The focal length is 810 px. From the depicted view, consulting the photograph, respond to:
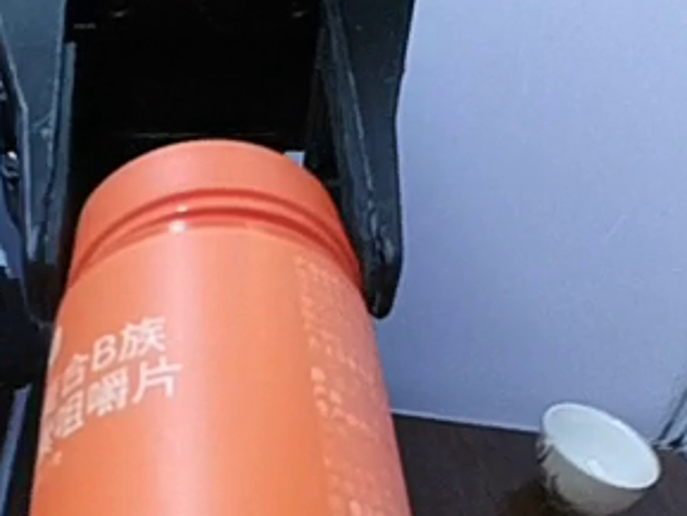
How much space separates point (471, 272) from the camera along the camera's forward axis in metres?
0.77

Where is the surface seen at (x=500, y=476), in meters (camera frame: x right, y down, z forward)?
(0.145, 0.193, 0.701)

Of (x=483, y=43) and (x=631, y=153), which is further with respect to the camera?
(x=631, y=153)

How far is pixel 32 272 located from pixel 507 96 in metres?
0.62

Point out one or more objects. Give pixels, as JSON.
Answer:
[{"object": "white bowl", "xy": [597, 460]}]

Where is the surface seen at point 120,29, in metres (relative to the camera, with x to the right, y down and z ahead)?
(-0.051, -0.054, 0.179)

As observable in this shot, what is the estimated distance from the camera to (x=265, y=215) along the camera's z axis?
115 mm

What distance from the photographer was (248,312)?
3.93 inches

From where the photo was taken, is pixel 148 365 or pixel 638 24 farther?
pixel 638 24

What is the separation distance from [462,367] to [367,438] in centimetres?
73.6

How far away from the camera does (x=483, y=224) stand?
750 mm

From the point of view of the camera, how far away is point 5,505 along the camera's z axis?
0.49 m

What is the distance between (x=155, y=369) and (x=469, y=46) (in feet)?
2.05

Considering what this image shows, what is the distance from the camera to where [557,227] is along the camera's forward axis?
76.9cm

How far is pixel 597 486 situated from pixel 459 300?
230mm

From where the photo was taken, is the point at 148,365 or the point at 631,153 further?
the point at 631,153

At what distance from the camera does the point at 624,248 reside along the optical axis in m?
0.80

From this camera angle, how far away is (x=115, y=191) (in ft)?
0.39
